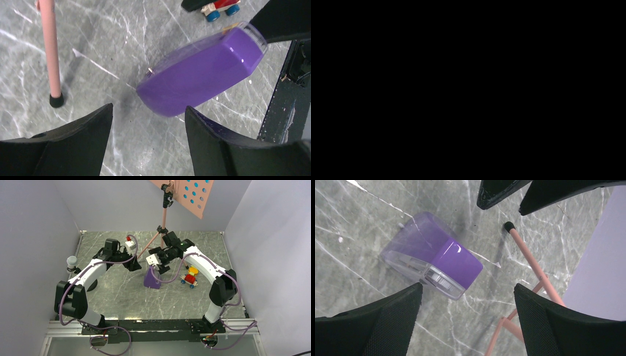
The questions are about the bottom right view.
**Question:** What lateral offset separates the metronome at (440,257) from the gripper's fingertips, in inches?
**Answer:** left 0.7 in

